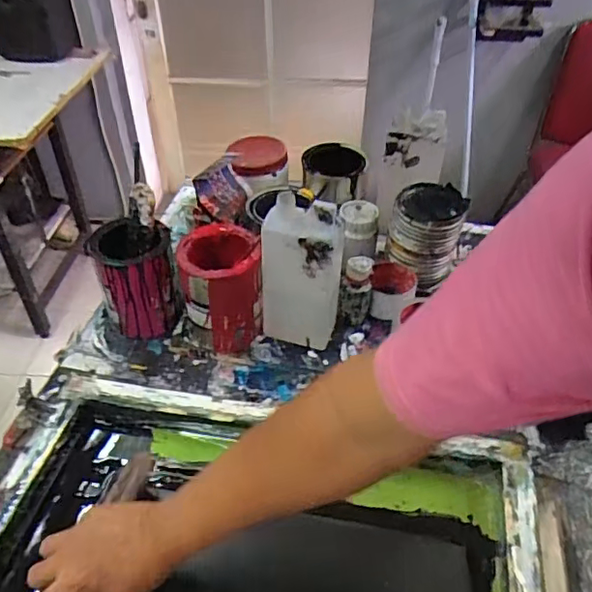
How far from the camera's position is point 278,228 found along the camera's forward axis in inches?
25.65

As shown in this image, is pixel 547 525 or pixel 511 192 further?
pixel 511 192

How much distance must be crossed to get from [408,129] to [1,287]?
1.447 metres

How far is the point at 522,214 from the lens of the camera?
0.880 feet

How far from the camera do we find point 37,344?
1835 millimetres

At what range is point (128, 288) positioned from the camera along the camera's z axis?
0.749 meters

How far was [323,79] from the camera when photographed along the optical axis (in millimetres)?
2272

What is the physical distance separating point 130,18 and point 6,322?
1.134 metres

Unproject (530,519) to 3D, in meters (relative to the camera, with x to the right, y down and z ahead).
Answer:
(0.237, 0.226, 0.554)

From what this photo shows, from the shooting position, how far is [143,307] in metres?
0.773

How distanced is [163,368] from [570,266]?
61.5 centimetres

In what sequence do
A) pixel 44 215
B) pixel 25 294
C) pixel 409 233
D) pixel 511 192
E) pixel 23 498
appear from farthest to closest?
pixel 511 192
pixel 44 215
pixel 25 294
pixel 409 233
pixel 23 498

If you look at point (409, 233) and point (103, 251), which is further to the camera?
point (409, 233)

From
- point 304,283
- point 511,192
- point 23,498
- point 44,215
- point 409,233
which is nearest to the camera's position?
point 23,498

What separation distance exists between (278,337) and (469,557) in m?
0.353

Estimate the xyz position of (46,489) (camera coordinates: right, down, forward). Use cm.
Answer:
(-27.9, 21.8, 61.5)

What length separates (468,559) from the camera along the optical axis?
1.838 ft

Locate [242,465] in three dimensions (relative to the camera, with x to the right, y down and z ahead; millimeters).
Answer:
(-41, 130, 421)

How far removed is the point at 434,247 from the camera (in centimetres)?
81.2

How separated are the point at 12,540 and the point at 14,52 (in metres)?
1.706

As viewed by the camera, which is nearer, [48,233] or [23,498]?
[23,498]

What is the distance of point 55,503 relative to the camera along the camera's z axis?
2.024 ft

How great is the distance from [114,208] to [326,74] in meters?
1.044
